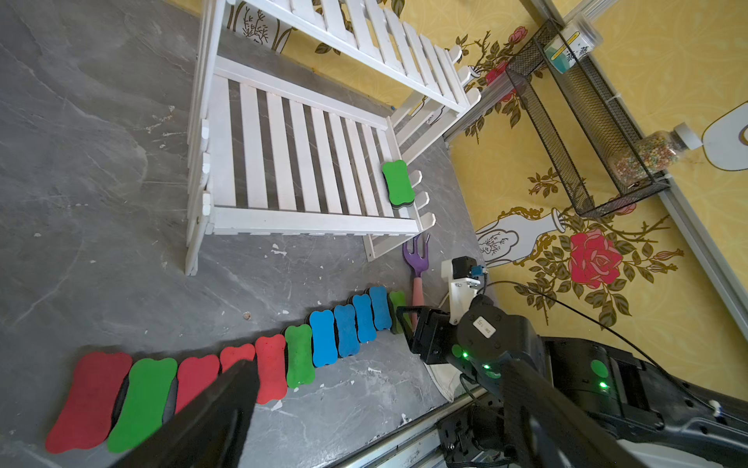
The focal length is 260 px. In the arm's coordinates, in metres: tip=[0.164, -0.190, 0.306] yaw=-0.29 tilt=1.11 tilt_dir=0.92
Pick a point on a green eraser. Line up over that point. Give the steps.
Green eraser: pixel (396, 169)
Spot straight below the gripper: (225, 384)
Error right in the picture ≈ 0.149 m
Error up in the picture ≈ 0.280 m
Picture right, in the arm's axes = (cos(yaw), sin(yaw)) = (cos(-0.29), sin(-0.29)) = (0.958, -0.286)
Picture up, in the arm's axes = (-sin(yaw), cos(yaw)) = (0.286, 0.958)
Move = error right × picture right + error up × picture up = 0.149 × (0.958, -0.286) + 0.280 × (0.286, 0.958) = (0.223, 0.226) m
New position = tip + move = (0.164, -0.190) + (0.223, 0.226) = (0.387, 0.036) m
Length of the move = √(0.223² + 0.226²) = 0.317 m
Lined up before the move (within 0.02 m)? 0.317 ≥ 0.02, so no
